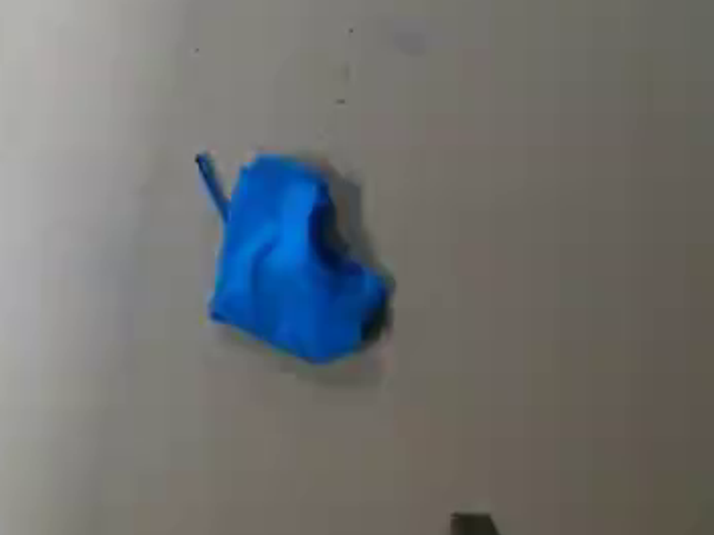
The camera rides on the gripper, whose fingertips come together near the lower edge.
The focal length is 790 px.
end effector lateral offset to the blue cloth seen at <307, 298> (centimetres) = right 4
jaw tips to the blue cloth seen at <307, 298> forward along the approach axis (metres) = 0.43
